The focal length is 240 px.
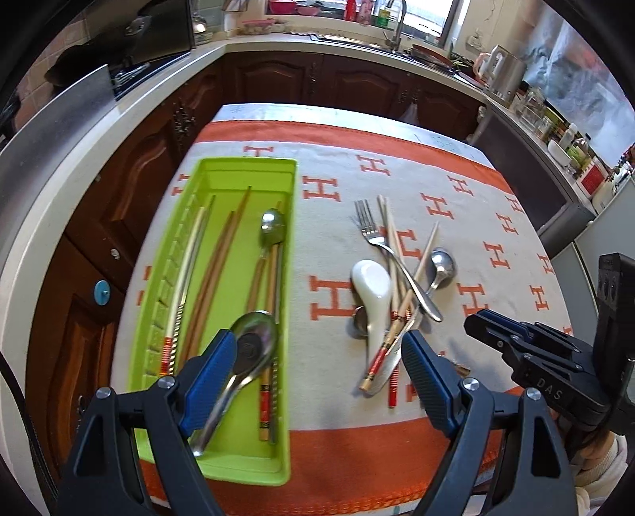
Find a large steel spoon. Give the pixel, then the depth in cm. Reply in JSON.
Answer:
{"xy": [246, 349], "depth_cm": 17.1}

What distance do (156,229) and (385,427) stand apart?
0.314 m

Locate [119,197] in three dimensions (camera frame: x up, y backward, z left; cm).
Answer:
(11.7, -28.5, 31.7)

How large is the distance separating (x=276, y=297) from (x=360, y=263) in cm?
8.9

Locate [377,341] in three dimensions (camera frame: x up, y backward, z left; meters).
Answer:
(-0.063, -0.202, -0.054)

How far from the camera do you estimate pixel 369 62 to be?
635 mm

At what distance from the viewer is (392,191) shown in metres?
0.320

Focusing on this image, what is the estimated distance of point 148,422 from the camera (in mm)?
50

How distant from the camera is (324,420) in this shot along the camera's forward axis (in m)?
0.171

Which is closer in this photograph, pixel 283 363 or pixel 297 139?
pixel 283 363

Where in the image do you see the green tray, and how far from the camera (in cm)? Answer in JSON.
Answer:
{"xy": [166, 254], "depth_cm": 18.6}

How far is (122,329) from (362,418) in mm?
238

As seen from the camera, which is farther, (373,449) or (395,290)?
(395,290)

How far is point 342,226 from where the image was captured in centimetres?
27.3

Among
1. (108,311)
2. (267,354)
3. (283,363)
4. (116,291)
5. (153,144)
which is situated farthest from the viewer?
(153,144)

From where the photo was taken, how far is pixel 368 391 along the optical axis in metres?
0.181

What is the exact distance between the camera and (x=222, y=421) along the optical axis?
0.157 metres

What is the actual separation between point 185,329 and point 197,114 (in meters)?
0.636

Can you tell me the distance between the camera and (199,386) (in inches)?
2.87

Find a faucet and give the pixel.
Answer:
(399, 24)
